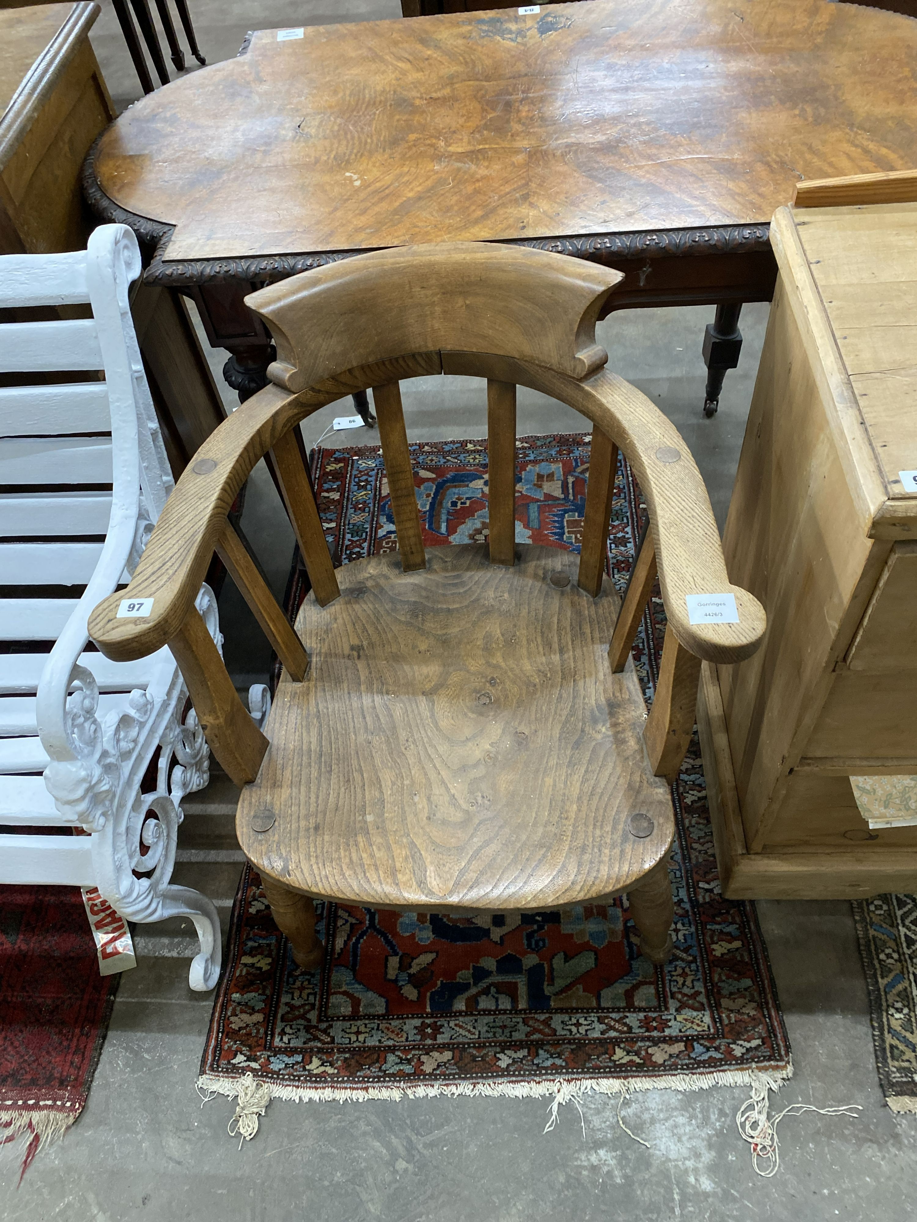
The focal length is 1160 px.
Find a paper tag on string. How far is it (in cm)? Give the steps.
Position in the image: (109, 934)
Endpoints: (91, 887), (123, 971)
Span in pixels = √((123 - 91)² + (971 - 887)²) = 90 px
True span ≈ 11.1 cm
Depth = focal length × true span / span in pixels = 1160 × 11.1 / 90 = 143.1 cm
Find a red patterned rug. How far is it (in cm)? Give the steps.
Position in the image: (499, 963)
Endpoints: (484, 445), (504, 1090)
Span in pixels = √((504 - 484)² + (1090 - 445)²) = 645 px
True span ≈ 81.1 cm
Depth = focal length × true span / span in pixels = 1160 × 81.1 / 645 = 145.9 cm
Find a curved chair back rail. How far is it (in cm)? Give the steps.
Position in the image: (388, 351)
Endpoints: (99, 605), (662, 415)
Span in pixels = √((662 - 99)² + (605 - 415)²) = 594 px
True span ≈ 59.2 cm
Depth = focal length × true span / span in pixels = 1160 × 59.2 / 594 = 115.6 cm
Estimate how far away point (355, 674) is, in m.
1.287
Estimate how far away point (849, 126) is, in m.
1.385
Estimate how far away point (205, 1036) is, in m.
1.447
